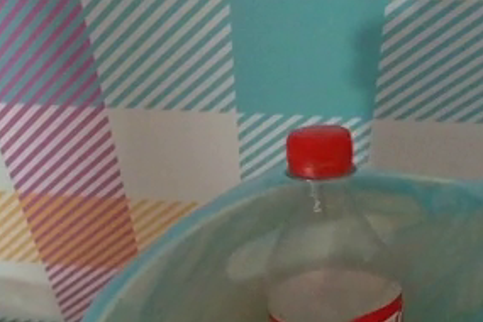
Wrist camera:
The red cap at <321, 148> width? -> About 2.8 centimetres, judging by the image.
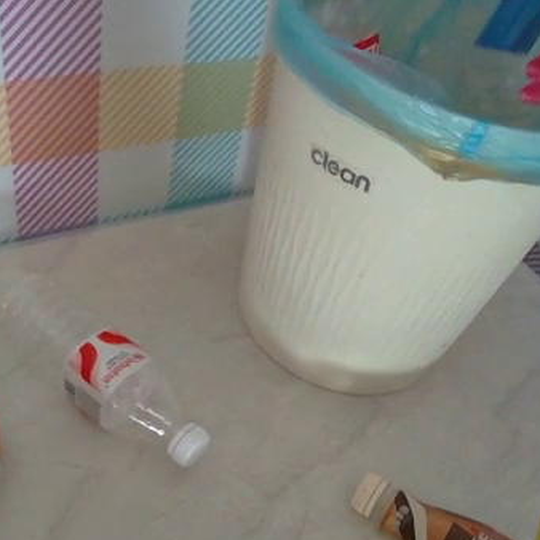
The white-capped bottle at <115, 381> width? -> About 6.2 centimetres, judging by the image.
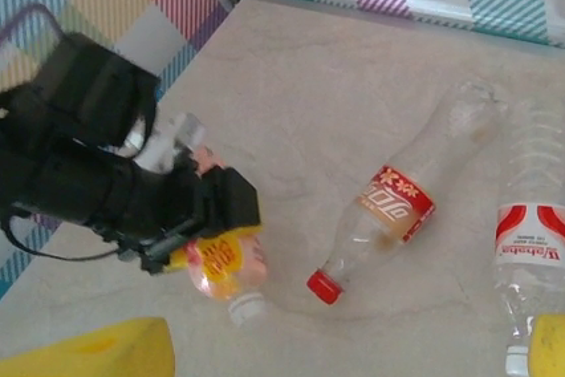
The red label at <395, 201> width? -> About 5.7 centimetres, judging by the image.
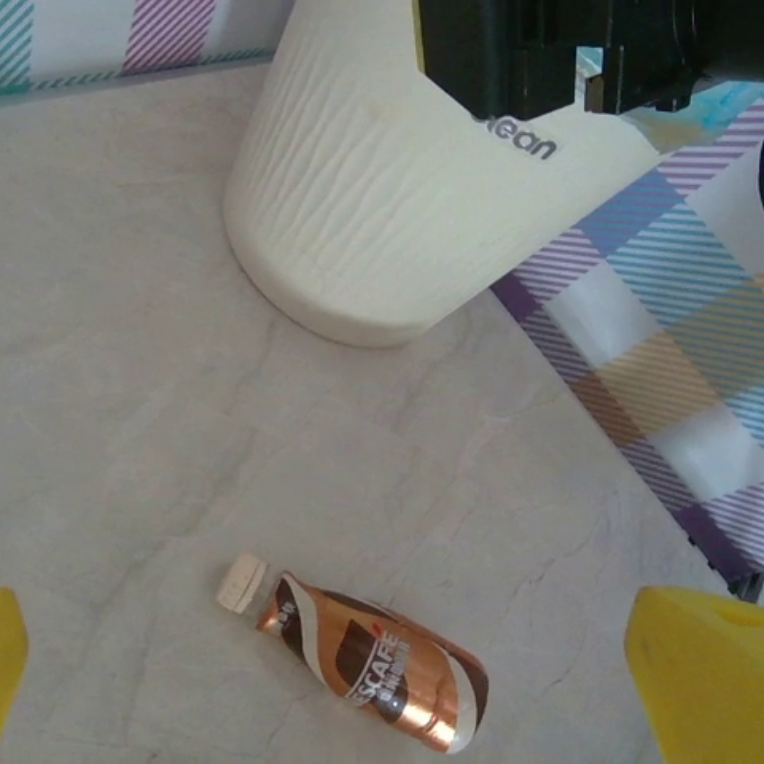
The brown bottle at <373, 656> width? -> About 5.1 centimetres, judging by the image.
